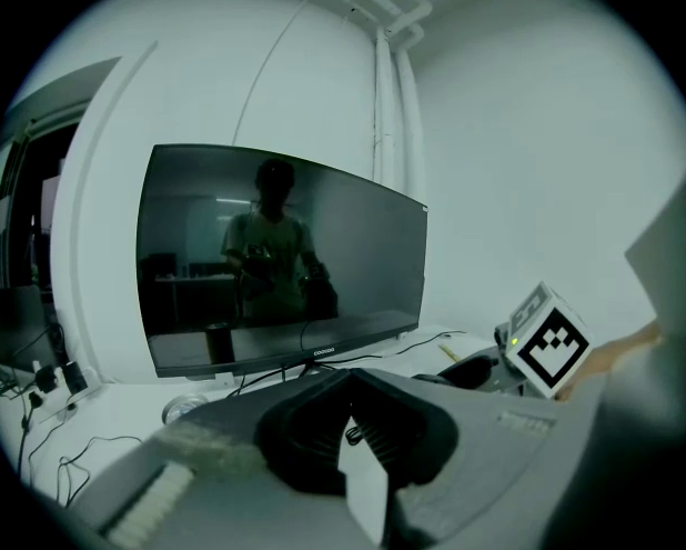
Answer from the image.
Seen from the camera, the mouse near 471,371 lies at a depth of 18 cm.
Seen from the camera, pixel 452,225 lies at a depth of 75 cm.
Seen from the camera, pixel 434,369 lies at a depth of 41 cm.
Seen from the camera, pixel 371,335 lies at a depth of 37 cm.
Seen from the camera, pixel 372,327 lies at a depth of 37 cm.
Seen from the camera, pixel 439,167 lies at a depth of 78 cm.
